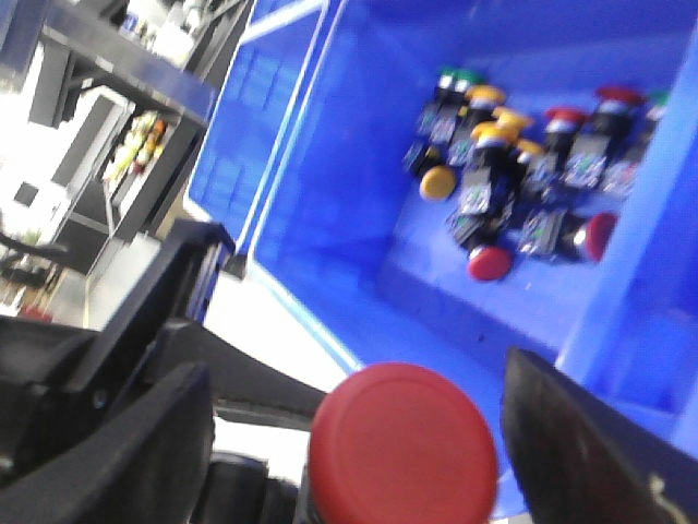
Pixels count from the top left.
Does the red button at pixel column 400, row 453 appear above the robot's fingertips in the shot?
no
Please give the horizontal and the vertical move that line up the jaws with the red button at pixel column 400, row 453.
right: 0.3 inches, down: 0.0 inches
